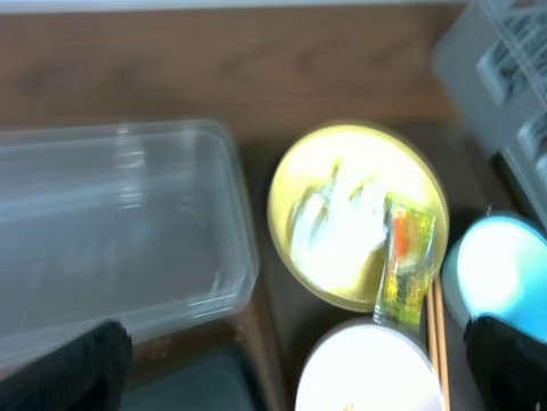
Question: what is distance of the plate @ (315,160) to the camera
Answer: 38.6 cm

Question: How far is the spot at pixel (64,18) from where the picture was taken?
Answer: 40.6 cm

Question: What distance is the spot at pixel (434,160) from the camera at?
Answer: 42.2 cm

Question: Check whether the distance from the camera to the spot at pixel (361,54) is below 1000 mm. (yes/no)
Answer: yes

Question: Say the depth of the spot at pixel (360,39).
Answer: 47.3 cm

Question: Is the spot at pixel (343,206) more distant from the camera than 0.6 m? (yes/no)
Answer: no

